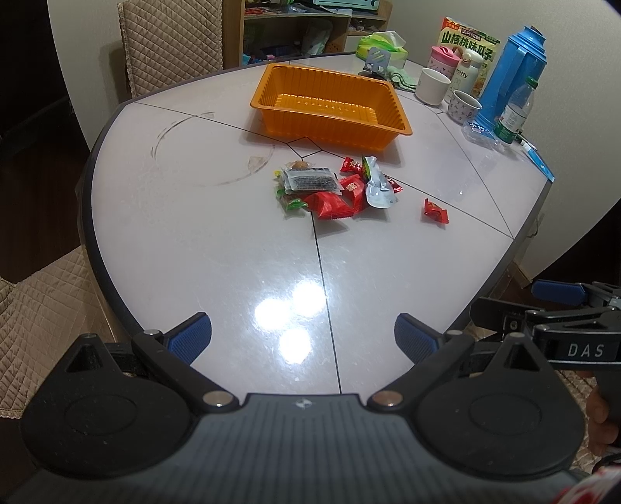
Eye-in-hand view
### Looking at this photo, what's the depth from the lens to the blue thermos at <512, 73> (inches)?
19.0 in

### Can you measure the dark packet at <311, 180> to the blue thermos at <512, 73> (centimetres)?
62.2 cm

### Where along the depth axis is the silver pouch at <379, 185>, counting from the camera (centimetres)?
40.3 cm

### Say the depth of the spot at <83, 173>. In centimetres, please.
39.5 cm

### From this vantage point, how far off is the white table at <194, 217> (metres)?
0.372 m

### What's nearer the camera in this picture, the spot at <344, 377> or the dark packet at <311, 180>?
The spot at <344, 377>

